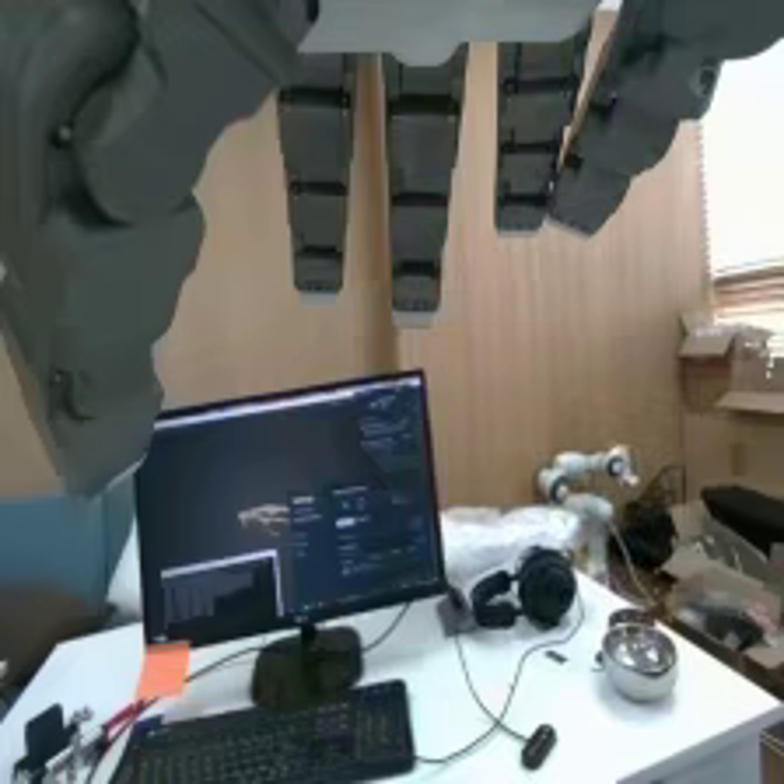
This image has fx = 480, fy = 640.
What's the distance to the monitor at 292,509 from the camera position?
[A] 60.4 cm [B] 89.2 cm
B
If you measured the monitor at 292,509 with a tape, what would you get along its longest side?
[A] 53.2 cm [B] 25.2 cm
A
